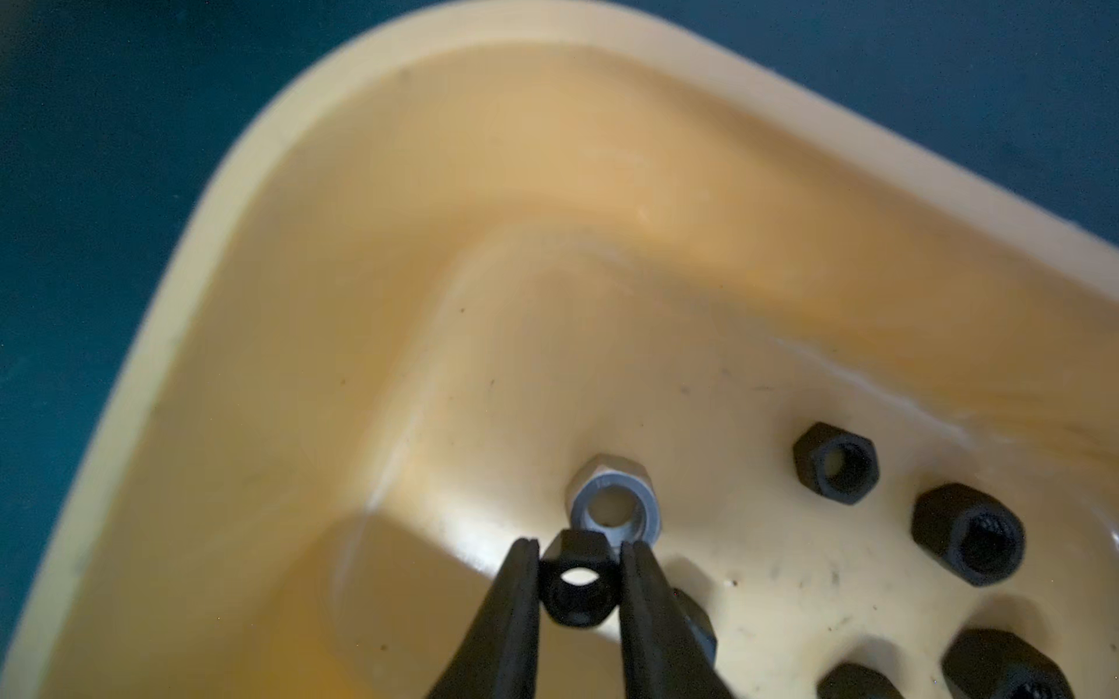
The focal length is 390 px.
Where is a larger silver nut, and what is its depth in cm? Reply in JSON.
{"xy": [612, 479], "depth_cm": 10.9}
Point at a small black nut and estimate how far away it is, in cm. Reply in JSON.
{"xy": [965, 528], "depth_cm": 10.6}
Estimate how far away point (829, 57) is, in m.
0.120
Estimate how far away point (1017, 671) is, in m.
0.105
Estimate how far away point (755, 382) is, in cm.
11.8
